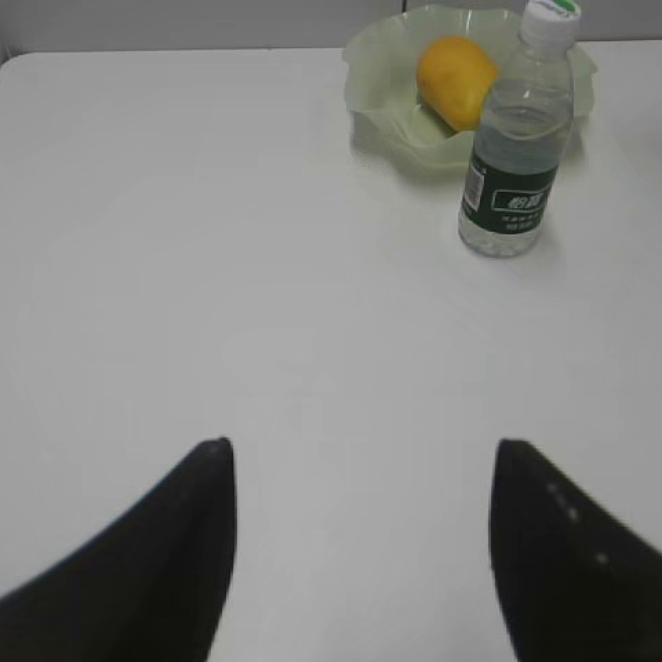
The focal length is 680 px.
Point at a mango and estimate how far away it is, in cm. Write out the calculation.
Position in the image: (455, 80)
Edge pixels: (437, 119), (468, 39)
Size in the image = sqrt((468 - 437)**2 + (119 - 39)**2) = 86 px
Actual size ~ 7.5 cm
Distance from the camera = focal length * actual size / size in the image = 680 * 7.5 / 86 = 59.3 cm
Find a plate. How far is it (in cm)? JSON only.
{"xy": [379, 69], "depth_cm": 59.6}
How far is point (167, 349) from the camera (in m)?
0.426
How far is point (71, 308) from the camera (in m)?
0.448
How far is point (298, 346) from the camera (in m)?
0.428
